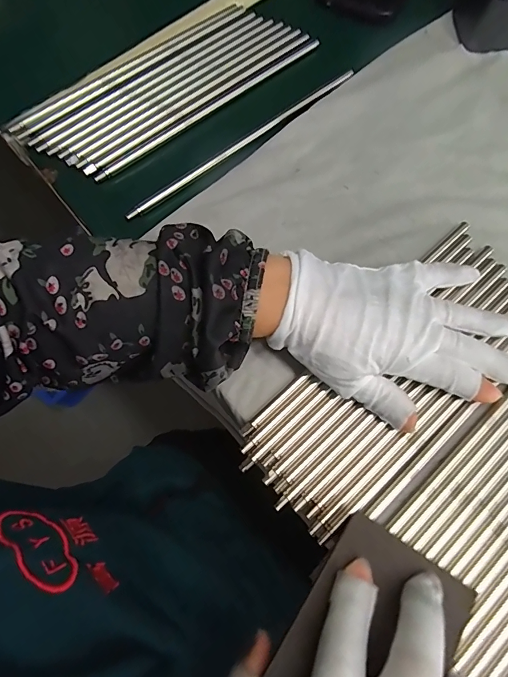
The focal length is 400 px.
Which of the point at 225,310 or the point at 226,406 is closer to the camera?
the point at 225,310

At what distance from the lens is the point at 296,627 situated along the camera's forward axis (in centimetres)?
19.6

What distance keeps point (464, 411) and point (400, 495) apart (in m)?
0.070

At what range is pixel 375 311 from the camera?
0.241m

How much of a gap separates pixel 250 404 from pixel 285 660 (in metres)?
0.135

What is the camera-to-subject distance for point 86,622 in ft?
0.555

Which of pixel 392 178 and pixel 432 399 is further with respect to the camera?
pixel 392 178

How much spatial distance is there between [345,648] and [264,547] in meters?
0.216

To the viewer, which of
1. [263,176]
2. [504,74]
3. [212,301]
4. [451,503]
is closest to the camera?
[212,301]

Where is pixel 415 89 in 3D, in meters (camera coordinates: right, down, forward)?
(0.137, -0.212, 0.341)

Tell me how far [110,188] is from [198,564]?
299mm

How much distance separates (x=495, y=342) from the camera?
27.7 centimetres

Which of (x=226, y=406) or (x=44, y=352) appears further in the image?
(x=226, y=406)

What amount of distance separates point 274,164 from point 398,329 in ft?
0.557

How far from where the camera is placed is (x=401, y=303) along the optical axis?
0.249 meters

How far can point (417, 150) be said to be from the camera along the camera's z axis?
1.064ft

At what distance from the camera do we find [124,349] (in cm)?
23.5

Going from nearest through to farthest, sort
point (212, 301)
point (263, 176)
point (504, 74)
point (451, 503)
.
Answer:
point (212, 301), point (451, 503), point (263, 176), point (504, 74)

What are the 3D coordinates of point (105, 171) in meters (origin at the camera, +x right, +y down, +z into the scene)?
(-0.116, -0.131, 0.314)

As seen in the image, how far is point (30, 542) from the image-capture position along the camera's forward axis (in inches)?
7.02

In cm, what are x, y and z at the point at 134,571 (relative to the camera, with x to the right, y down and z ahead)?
(-6.6, 12.9, 22.2)

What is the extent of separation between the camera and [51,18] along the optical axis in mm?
442

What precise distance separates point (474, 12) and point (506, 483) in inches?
14.92
